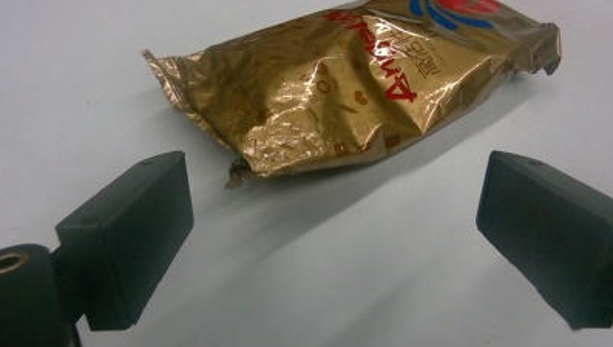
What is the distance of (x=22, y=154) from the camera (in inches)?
5.57

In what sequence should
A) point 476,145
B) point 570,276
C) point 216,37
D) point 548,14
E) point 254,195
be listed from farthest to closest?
point 548,14 > point 216,37 > point 476,145 > point 254,195 > point 570,276

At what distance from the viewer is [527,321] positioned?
111 millimetres

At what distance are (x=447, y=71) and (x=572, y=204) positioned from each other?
0.088 metres

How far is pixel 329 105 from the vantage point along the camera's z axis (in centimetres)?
12.4

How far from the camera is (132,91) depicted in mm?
166

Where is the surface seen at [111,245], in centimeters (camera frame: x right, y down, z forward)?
(-3.6, 1.4, 6.3)

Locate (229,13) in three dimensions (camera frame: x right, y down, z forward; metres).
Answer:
(-0.048, -0.100, 0.209)

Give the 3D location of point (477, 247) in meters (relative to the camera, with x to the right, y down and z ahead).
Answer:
(0.065, 0.028, 0.126)

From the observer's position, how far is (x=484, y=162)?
15.0cm

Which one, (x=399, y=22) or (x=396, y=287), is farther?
(x=399, y=22)

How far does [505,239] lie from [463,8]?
0.424 ft

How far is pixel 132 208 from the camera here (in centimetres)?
6.9

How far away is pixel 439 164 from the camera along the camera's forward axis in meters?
0.148

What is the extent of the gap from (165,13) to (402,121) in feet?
0.537

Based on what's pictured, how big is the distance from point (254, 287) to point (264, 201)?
0.034 metres

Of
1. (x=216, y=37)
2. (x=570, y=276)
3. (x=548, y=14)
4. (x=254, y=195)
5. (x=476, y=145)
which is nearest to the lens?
(x=570, y=276)

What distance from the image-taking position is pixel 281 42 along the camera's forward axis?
0.465 feet

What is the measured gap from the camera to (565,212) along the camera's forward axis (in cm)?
6.7

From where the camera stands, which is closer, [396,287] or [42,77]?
[396,287]

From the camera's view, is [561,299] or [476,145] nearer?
[561,299]

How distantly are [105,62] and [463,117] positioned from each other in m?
0.187

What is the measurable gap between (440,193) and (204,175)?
0.324 ft
